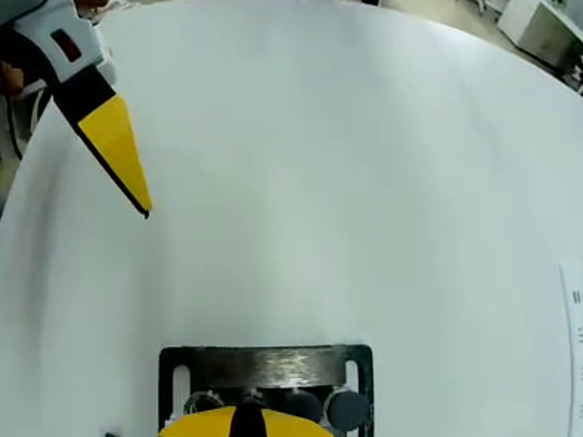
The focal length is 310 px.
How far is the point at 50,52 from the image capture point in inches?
3.50

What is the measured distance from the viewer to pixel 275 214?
0.756 feet

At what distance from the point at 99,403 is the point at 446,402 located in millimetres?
247

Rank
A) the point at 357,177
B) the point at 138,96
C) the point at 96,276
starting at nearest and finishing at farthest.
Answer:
1. the point at 96,276
2. the point at 357,177
3. the point at 138,96

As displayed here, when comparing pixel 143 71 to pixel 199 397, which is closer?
pixel 199 397

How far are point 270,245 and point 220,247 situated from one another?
3.5 centimetres

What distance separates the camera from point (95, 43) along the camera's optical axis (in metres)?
0.101

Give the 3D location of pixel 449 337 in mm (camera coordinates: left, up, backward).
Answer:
(-123, -84, -203)

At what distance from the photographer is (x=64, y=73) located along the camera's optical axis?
0.311ft

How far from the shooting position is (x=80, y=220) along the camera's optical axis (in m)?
0.210

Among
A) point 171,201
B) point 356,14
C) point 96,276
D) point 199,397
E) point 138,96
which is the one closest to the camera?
point 199,397

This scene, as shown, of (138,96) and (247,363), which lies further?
(138,96)

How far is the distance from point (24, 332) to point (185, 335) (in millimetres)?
136

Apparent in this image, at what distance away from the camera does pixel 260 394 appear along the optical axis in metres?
0.133

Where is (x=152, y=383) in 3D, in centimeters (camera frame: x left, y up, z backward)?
(8.7, -10.5, -16.6)

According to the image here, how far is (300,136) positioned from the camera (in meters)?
0.269

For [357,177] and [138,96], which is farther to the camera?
[138,96]

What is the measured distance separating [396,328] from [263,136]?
0.186m

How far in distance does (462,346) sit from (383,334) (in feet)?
0.236

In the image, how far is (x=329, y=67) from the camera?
0.325 m

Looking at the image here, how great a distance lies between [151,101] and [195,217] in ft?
0.481

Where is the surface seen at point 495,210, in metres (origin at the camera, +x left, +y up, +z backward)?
(-0.203, 0.015, -0.264)

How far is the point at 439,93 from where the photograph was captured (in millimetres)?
334
